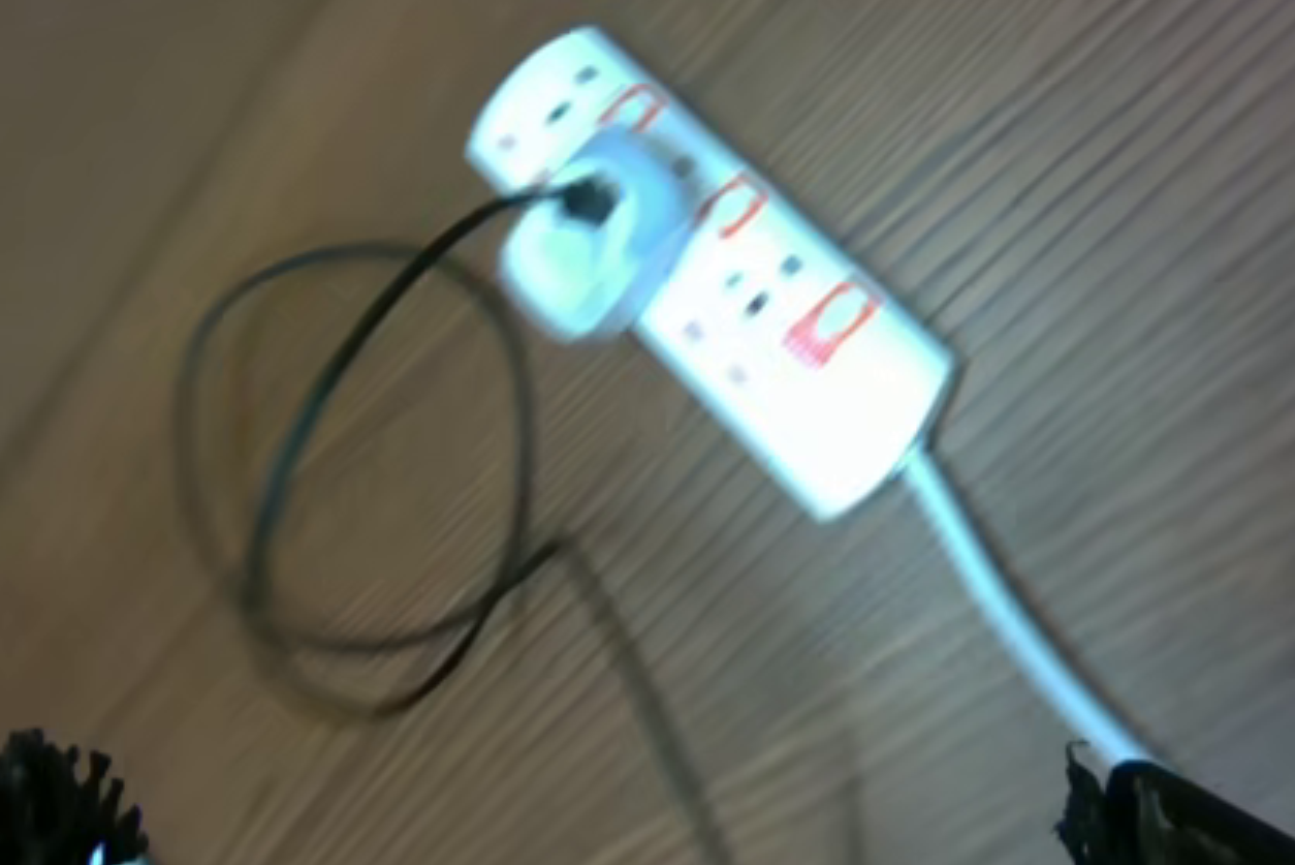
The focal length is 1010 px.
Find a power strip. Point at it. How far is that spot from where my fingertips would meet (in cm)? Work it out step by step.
Where the fingertips would meet: at (608, 808), depth ≈ 9.5 cm
Power strip: at (776, 323), depth ≈ 34.3 cm
Ahead = object depth − fingertip depth = 34.3 − 9.5 = 24.8 cm
Right of the fingertips ≈ 5.7 cm
Down from the fingertips ≈ -7.4 cm
Straight-line distance = √(ahead² + right² + down²) = √(24.8² + 5.7² + (-7.4)²) = 26.5 cm
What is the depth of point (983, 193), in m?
0.33
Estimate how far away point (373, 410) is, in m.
0.46
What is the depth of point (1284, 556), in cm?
29.8
